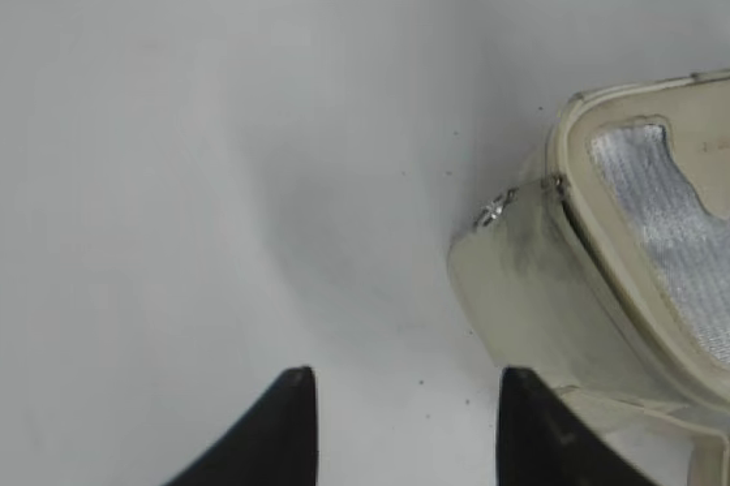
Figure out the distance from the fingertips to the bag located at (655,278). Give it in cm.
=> 16.8
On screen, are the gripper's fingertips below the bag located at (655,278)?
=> yes
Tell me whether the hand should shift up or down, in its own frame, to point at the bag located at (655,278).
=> down
